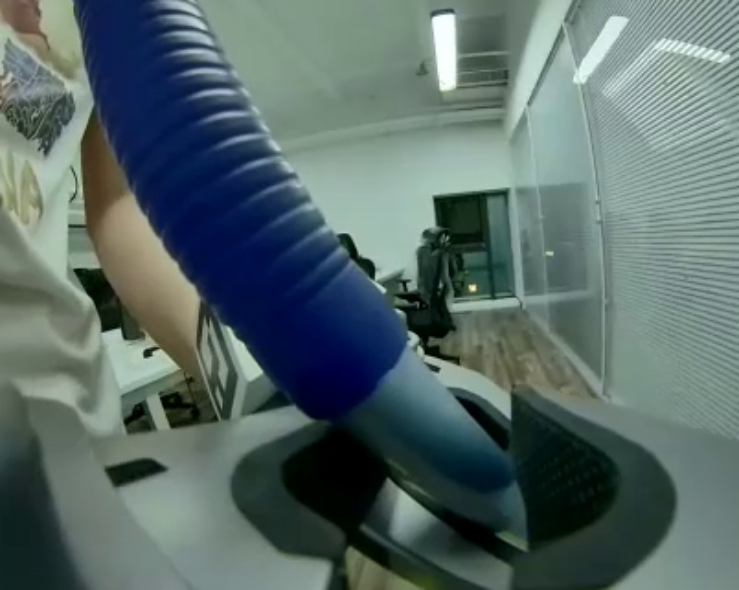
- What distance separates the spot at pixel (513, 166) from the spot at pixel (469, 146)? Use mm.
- Close to 764 mm.
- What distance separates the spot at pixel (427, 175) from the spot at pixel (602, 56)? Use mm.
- Close to 3086 mm.
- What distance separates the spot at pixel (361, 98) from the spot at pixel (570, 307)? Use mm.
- Close to 3920 mm.
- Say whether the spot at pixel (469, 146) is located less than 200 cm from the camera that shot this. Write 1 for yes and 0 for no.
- 0
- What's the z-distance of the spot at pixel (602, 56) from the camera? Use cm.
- 69.7 cm, roughly.
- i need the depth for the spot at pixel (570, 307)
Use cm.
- 174.6 cm.
